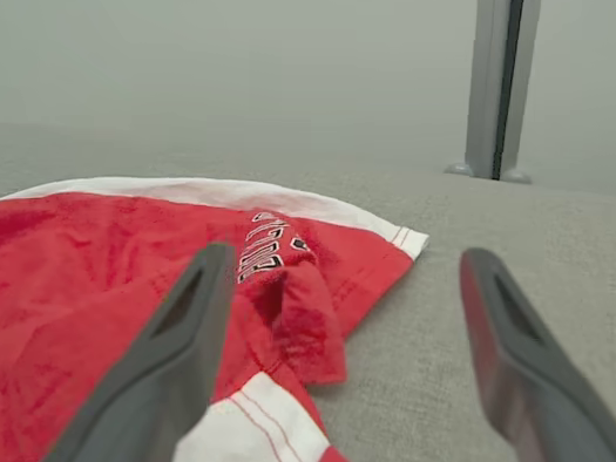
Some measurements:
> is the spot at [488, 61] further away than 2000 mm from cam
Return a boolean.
false
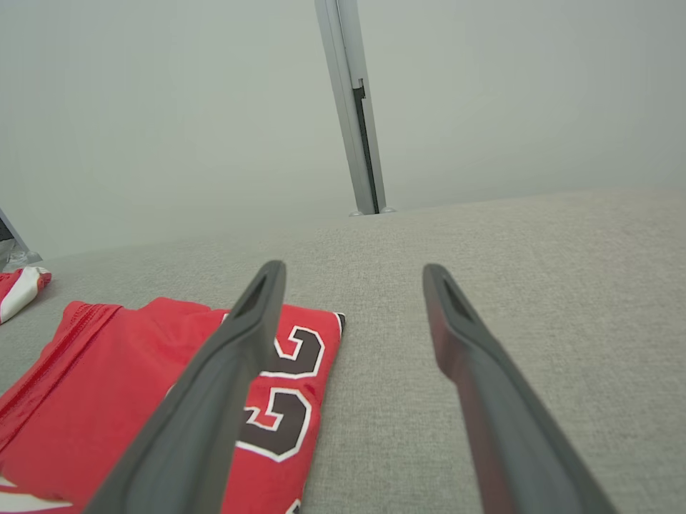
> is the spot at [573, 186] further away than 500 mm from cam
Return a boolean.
true
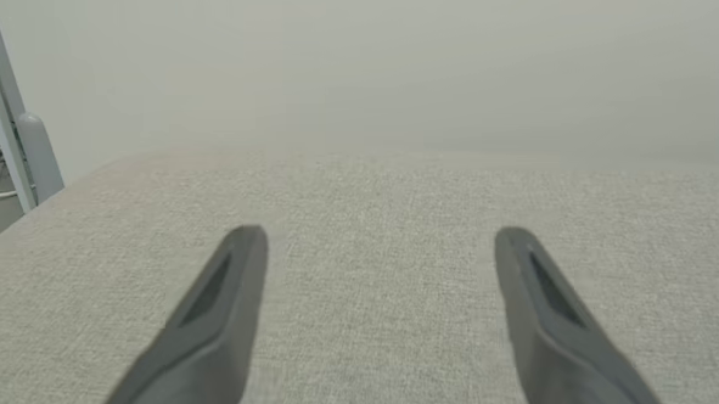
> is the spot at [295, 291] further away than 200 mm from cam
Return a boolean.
true
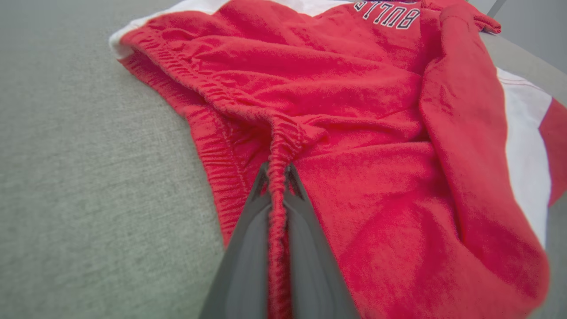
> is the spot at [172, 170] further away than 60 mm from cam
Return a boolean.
true
